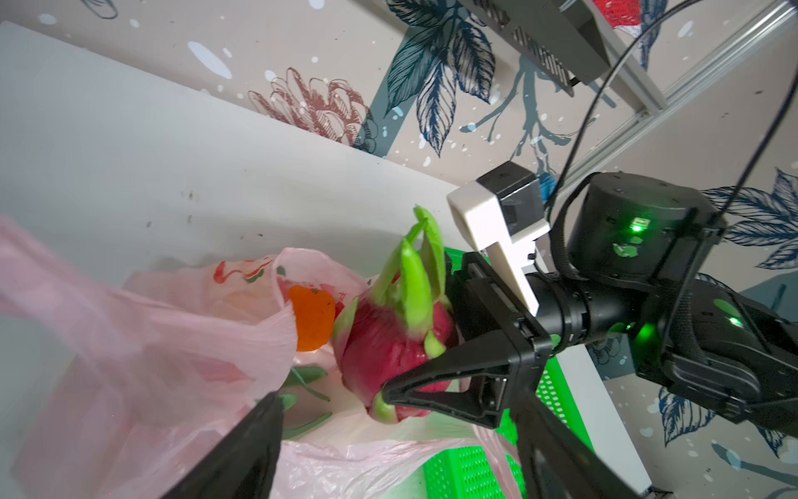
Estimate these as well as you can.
How far to go forward till I'm level with the dragon fruit at pixel (395, 326)? Round it.
About 7 centimetres, forward only.
